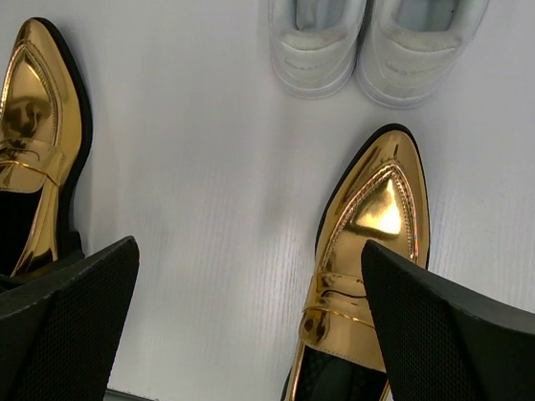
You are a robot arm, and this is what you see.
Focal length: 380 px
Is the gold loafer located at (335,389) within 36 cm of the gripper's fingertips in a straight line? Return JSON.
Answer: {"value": true}
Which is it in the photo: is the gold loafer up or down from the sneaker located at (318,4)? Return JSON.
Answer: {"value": "down"}
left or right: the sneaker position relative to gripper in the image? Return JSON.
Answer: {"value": "right"}
